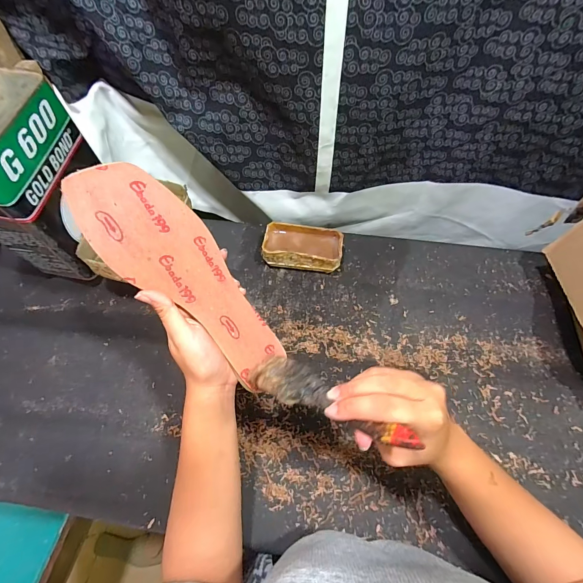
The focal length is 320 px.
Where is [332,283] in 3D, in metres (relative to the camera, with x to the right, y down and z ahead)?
(0.068, -0.014, 0.535)

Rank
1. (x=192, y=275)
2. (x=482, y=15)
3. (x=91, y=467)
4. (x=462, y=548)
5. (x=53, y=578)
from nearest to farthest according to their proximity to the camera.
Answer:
(x=192, y=275)
(x=462, y=548)
(x=91, y=467)
(x=482, y=15)
(x=53, y=578)

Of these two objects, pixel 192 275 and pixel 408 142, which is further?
pixel 408 142

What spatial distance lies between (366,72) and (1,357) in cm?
69.0

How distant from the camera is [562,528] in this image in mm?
298

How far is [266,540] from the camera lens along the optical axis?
36.7cm

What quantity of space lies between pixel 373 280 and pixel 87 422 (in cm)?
46.7

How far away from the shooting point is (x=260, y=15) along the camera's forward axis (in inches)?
17.16

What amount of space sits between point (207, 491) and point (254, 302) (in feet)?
0.970

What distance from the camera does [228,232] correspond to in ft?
1.890

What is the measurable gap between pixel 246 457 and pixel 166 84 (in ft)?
2.011

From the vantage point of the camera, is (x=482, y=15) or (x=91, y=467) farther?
(x=482, y=15)

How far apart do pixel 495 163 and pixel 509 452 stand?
1.767 feet

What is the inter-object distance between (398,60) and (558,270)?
15.17 inches

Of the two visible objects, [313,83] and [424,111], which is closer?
[313,83]

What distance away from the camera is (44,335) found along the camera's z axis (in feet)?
1.623

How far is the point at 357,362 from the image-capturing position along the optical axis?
476mm

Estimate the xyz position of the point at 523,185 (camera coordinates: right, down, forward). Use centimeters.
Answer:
(48.2, -22.0, 67.6)

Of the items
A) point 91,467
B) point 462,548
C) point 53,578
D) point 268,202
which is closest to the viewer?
point 462,548

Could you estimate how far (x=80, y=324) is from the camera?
0.512m

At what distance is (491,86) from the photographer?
53.0cm

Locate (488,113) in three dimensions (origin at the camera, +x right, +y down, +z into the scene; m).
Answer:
(0.343, -0.311, 0.568)

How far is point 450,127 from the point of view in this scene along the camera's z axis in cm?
59.8
